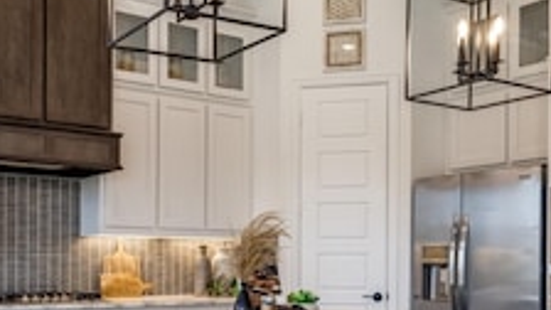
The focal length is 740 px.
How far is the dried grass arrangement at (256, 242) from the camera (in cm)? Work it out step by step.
Edge pixels: (270, 211), (245, 281)
Real span ≈ 32.1 cm
Span in the image = √((270 - 245)² + (281 - 211)²) = 74 px
Distance = focal length · real span / span in the image = 740 · 32.1 / 74 = 321.0 cm
